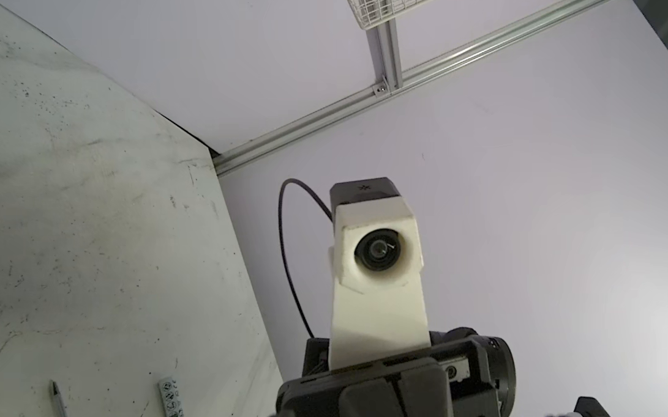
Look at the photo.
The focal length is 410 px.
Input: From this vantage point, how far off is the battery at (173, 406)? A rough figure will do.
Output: about 44 cm
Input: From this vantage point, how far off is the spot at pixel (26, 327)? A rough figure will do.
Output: about 36 cm
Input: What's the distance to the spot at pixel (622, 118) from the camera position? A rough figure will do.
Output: about 73 cm
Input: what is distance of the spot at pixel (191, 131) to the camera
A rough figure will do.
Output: about 80 cm
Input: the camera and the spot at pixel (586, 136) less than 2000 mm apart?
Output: yes
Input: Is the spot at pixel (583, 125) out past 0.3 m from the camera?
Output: yes
